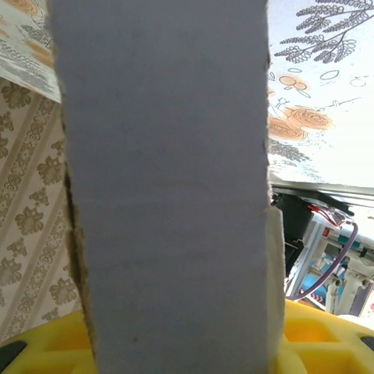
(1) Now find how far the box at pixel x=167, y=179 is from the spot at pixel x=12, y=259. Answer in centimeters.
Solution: Roughly 82.9 centimeters
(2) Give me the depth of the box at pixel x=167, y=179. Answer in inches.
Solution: Roughly 2.0 inches
